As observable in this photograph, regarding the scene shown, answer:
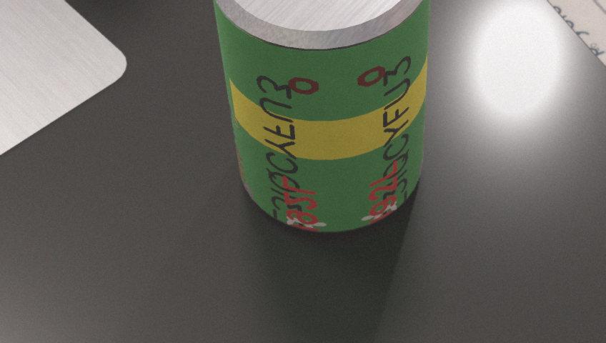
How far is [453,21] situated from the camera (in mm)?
522

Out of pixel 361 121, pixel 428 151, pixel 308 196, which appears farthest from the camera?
pixel 428 151

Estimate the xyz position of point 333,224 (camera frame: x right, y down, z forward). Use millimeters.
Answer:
(12, 20, 446)

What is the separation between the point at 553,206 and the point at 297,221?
0.100 m

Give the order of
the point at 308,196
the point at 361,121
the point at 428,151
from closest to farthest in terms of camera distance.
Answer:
the point at 361,121
the point at 308,196
the point at 428,151

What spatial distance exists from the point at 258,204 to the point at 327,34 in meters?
0.109

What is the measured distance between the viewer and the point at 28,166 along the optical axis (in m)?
0.484

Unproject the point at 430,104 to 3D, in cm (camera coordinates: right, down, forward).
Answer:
(5.4, -2.8, 49.3)

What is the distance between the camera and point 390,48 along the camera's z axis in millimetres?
381

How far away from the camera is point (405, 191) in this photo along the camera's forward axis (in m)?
0.453

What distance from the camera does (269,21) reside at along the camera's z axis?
37.3 cm

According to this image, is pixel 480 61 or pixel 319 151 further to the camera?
pixel 480 61

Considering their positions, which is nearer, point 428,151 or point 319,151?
point 319,151

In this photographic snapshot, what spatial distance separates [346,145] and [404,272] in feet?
0.205

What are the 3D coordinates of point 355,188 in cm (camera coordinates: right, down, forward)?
(1.9, 0.6, 43.1)

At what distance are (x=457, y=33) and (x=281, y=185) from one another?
130 millimetres

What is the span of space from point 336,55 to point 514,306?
12.4 cm

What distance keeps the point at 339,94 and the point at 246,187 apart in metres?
0.089

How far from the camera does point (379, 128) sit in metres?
0.409

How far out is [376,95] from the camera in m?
0.394

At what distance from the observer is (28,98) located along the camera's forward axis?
1.660ft

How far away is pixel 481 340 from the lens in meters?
0.424
